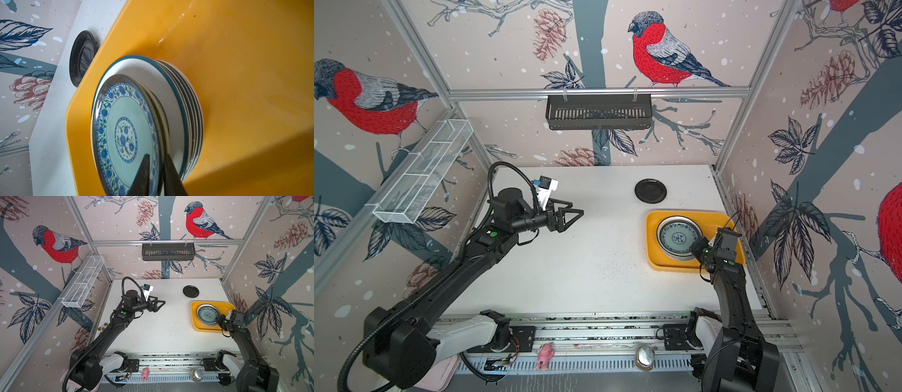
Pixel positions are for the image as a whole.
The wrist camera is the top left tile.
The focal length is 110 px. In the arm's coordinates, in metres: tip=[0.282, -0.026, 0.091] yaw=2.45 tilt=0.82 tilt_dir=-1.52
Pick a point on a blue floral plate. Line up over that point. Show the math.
Blue floral plate: at (125, 135)
Where the gripper would land: (155, 159)
Offset right in the picture ≈ -0.054 m
Offset up in the picture ≈ 0.009 m
Picture right, in the arm's axes = (cos(yaw), sin(yaw)) = (cos(2.45), sin(2.45)) = (-0.770, 0.638)
Picture up, in the arm's axes = (-sin(yaw), cos(yaw)) = (-0.638, -0.770)
Move = offset right × picture right + offset up × picture up = -0.054 × (-0.770, 0.638) + 0.009 × (-0.638, -0.770) = (0.036, -0.041) m
Goal = tip + move = (0.282, -0.026) + (0.036, -0.041) = (0.318, -0.067) m
Length of the move = √(0.036² + (-0.041)²) = 0.055 m
Lined up to begin with (within 0.02 m)? 0.055 ≥ 0.02, so no
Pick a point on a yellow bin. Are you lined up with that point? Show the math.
Yellow bin: at (238, 85)
Where the gripper would land: (155, 159)
Offset right in the picture ≈ 0.063 m
Offset up in the picture ≈ 0.065 m
Picture right, in the arm's axes = (cos(yaw), sin(yaw)) = (cos(2.45), sin(2.45)) = (-0.770, 0.638)
Picture up, in the arm's axes = (-sin(yaw), cos(yaw)) = (-0.638, -0.770)
Move = offset right × picture right + offset up × picture up = 0.063 × (-0.770, 0.638) + 0.065 × (-0.638, -0.770) = (-0.090, -0.010) m
Goal = tip + move = (0.282, -0.026) + (-0.090, -0.010) = (0.192, -0.036) m
Length of the move = √((-0.090)² + (-0.010)²) = 0.091 m
Lined up (within 0.02 m)? 0.091 ≥ 0.02, so no
